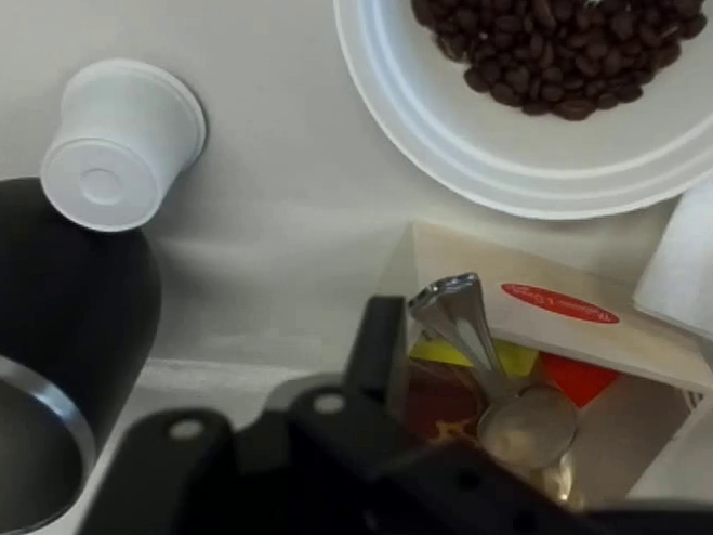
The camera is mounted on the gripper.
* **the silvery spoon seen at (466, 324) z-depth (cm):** 28
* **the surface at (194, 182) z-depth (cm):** 32
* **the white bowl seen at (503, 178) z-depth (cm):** 26
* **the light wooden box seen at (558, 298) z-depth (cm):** 32
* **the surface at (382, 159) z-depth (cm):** 32
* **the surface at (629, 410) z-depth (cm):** 36
